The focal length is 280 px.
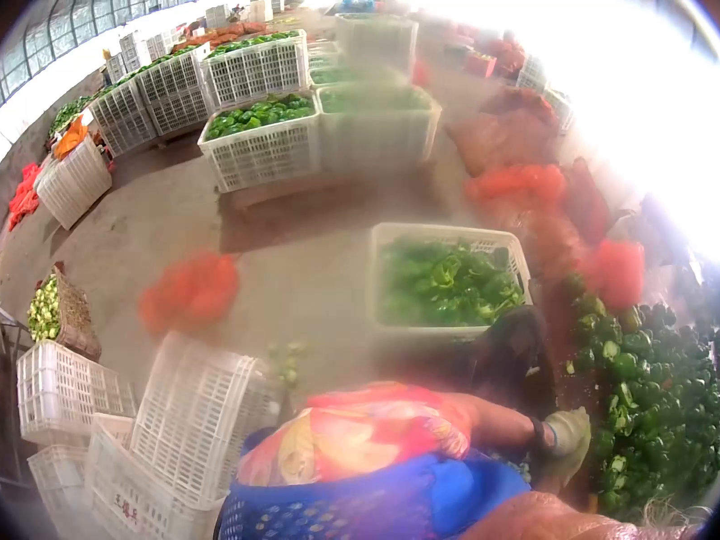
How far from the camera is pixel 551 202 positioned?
0.877m

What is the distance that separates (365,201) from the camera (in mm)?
1111

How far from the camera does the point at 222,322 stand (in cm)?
96.5

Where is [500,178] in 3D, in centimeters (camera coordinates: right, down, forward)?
(61.3, -40.1, 105.0)

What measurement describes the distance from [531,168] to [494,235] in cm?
48.8

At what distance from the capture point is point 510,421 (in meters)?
0.309

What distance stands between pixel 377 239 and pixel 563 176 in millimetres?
935

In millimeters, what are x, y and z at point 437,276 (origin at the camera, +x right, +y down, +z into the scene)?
(218, 18, 759)

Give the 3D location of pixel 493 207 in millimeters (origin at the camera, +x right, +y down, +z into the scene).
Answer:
(517, -246, 971)

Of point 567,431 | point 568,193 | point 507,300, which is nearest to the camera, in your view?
point 567,431

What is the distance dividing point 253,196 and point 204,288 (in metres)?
0.447

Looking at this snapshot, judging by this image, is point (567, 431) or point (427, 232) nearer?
point (567, 431)

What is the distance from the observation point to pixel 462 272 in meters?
0.772

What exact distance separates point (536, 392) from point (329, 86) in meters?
1.416

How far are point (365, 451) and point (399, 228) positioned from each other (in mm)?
731

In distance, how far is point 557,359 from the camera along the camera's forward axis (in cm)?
54.3

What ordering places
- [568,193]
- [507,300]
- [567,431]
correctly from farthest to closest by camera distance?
[568,193] > [507,300] > [567,431]

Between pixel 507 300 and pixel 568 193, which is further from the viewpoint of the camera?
pixel 568 193

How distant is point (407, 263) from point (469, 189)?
1.852 feet

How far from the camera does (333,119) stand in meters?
1.016

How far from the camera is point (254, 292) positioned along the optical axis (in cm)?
103.0

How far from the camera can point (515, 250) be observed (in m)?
0.833
